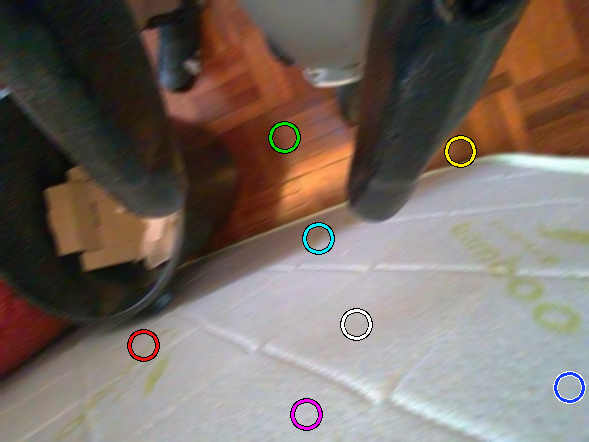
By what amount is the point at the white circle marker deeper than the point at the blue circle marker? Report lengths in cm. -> 8.6 cm
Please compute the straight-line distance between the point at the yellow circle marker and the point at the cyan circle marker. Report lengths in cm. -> 30.3 cm
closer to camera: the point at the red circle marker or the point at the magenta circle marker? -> the point at the magenta circle marker
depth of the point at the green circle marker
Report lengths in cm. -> 64.5 cm
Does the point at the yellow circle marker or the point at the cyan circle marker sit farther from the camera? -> the point at the yellow circle marker
